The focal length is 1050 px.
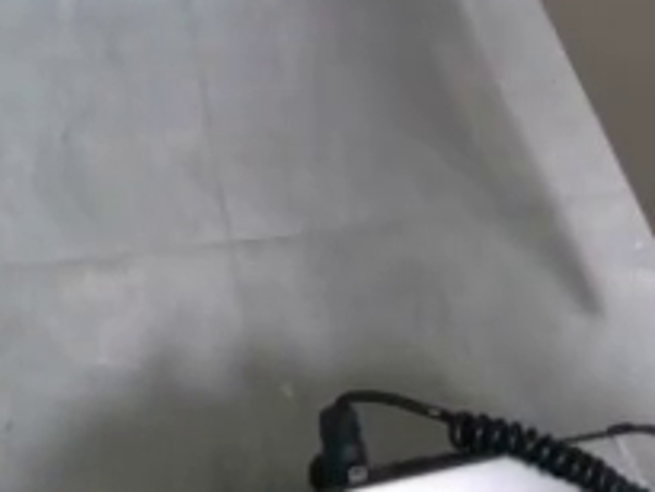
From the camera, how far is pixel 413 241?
879mm

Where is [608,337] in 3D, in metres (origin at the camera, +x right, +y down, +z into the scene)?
(0.241, 0.077, 0.909)

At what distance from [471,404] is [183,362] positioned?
236mm

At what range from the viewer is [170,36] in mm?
863

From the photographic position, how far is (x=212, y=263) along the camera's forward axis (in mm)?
823

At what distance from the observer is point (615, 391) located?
89.6 cm

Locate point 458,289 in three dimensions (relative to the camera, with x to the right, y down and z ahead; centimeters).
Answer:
(10.8, 3.5, 88.0)

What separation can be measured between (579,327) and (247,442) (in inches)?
12.13

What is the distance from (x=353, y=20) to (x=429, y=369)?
12.26 inches

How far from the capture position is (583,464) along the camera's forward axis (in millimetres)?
601

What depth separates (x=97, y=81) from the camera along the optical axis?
83.5cm

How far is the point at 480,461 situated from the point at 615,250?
398 millimetres

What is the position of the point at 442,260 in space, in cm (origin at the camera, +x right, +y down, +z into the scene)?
(9.5, 1.0, 88.2)

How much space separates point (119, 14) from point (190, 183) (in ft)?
0.512

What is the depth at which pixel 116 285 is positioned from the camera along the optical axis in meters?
0.796

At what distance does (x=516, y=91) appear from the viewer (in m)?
0.945

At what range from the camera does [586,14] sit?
781mm
